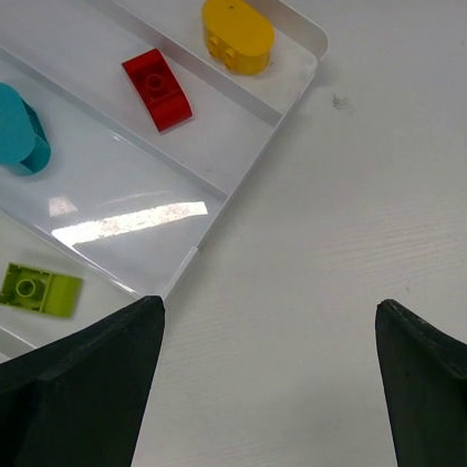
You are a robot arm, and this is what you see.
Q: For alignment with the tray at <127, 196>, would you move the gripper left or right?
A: Left
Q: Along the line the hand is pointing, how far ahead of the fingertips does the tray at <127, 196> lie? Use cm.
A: 17.7 centimeters
